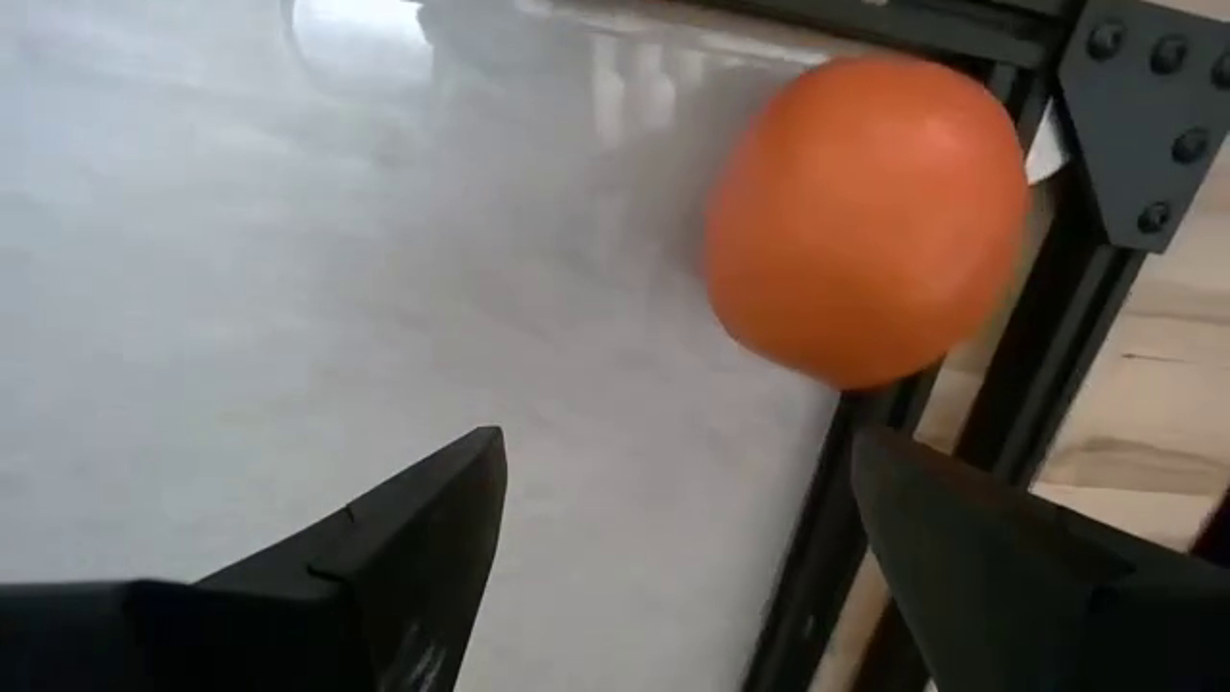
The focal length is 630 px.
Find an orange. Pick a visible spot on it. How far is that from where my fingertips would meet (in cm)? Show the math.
Where the fingertips would meet: at (685, 454), depth ≈ 10.9 cm
Orange: at (869, 200), depth ≈ 12.7 cm
Ahead = object depth - fingertip depth = 12.7 - 10.9 = 1.8 cm
Right of the fingertips ≈ 3.9 cm
Down from the fingertips ≈ -4.8 cm
Straight-line distance = √(ahead² + right² + down²) = √(1.8² + 3.9² + (-4.8)²) = 6.4 cm
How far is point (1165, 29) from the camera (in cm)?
16.2
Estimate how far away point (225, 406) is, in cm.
19.3
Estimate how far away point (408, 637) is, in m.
0.071
